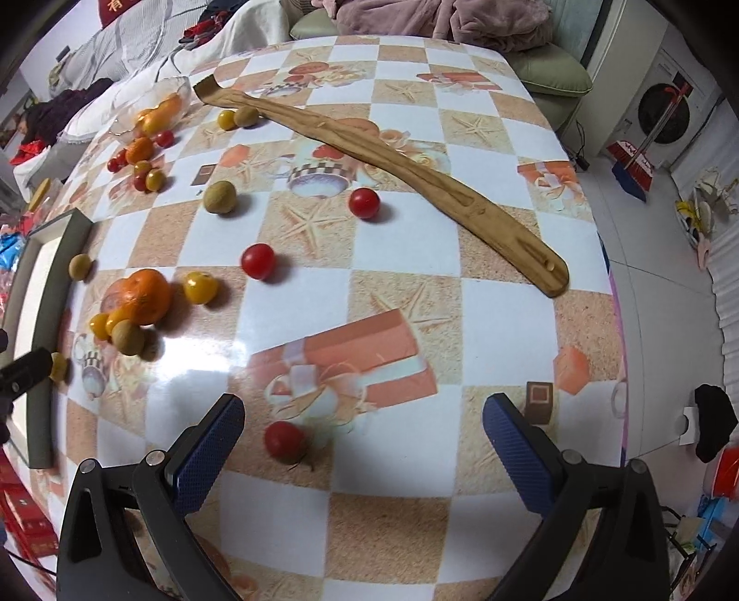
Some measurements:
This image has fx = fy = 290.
What's the z-distance of the orange at (142,296) from the camera?
=> Approximately 13.9 cm
Between pixel (564,199) and the red cherry tomato at (285,441), which is further from where the shot was taken?
=> Pixel (564,199)
How far off is the wooden stick at (393,159) from whoever took this picture?
=> Approximately 18.2 cm
Is pixel (384,162) nearer the camera than pixel (318,388), or is it the reverse?
=> Pixel (318,388)
Estimate, in the real 3D scene, the distance from the red cherry tomato at (285,441) to pixel (428,172).
=> Approximately 18.9 cm
Between pixel (428,172) and pixel (224,161), which is at greater depth?
=> Pixel (224,161)
Taking depth into account, what's the distance between pixel (224,161) and the orange at (142,296)?
=> Approximately 14.5 cm
Depth of pixel (165,400) from the viewer?
=> Approximately 14.7 cm
